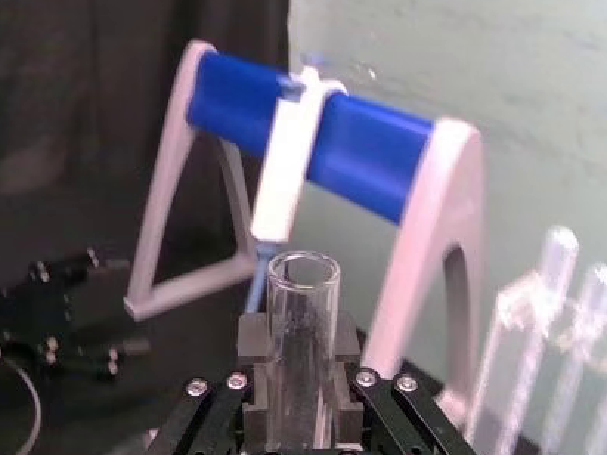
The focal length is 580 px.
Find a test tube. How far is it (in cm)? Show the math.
Pixel: (290, 409)
Edges: (271, 350), (333, 350)
Apparent span = 333 - 271 = 62 px
True span ≈ 1.5 cm
Distance = focal length · true span / apparent span = 580 · 1.5 / 62 = 14.0 cm
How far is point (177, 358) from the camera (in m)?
0.554
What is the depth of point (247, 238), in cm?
67.3
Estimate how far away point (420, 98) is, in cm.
83.7
